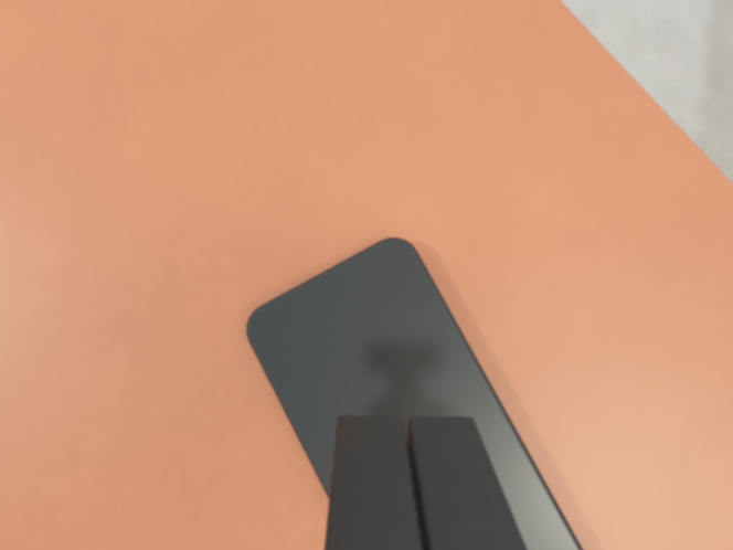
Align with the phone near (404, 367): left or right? Right
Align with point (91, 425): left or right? Left
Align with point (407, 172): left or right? Right
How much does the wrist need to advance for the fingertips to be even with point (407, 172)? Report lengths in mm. 186mm
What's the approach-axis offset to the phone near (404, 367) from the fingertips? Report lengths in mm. 140mm
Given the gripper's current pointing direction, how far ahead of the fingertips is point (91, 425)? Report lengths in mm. 145mm
